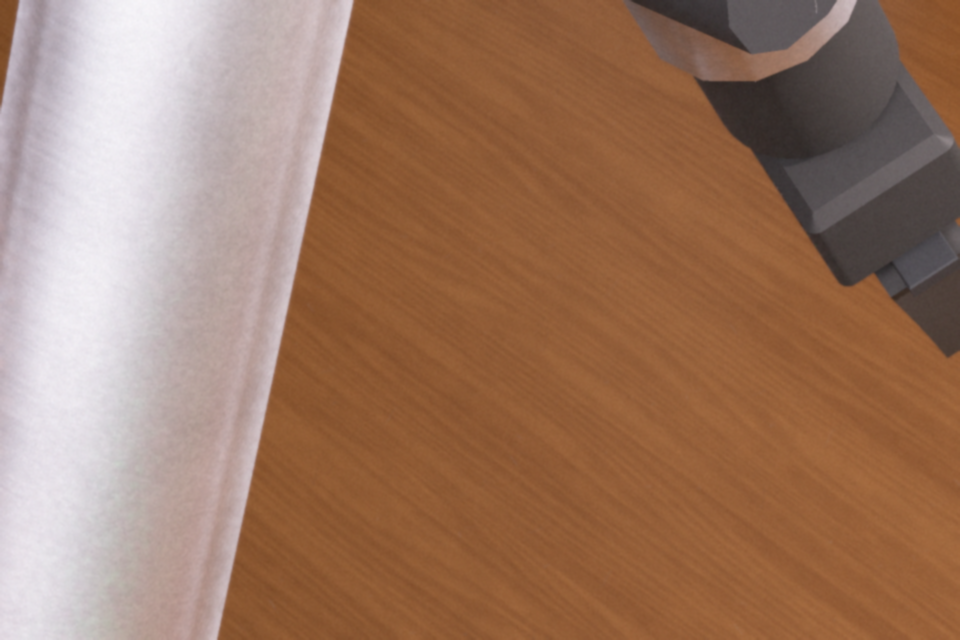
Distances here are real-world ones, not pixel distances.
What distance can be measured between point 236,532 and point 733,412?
68.54 inches

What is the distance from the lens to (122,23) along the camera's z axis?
0.637 meters

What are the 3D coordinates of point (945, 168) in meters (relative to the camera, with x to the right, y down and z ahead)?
(0.121, -0.039, 0.926)

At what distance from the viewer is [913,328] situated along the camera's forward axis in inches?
98.63

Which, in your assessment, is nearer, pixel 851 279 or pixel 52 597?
pixel 52 597

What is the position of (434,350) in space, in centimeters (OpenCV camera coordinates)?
(-3.2, 2.1, 247.2)

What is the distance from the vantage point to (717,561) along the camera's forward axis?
2318 millimetres

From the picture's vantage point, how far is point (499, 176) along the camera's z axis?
2625 mm

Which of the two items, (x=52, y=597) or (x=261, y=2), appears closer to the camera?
(x=261, y=2)

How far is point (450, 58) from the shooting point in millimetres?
2737

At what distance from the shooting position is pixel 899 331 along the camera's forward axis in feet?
8.209

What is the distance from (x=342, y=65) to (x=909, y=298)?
1.783 metres

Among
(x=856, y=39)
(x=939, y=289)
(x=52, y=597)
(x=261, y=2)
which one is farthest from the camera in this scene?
(x=939, y=289)

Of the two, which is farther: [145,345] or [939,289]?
[939,289]

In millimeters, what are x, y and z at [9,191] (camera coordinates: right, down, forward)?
(-88, -24, 664)

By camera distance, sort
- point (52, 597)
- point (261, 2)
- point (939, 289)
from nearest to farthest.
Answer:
1. point (261, 2)
2. point (52, 597)
3. point (939, 289)

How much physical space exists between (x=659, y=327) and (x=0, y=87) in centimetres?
55.6

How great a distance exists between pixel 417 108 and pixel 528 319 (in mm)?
258

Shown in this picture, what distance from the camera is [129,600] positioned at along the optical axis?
68.8cm

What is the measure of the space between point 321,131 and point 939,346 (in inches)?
15.60

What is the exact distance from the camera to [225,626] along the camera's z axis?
7.412 feet

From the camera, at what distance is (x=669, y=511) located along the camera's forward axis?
2.353 meters

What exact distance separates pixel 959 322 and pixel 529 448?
1.390 metres
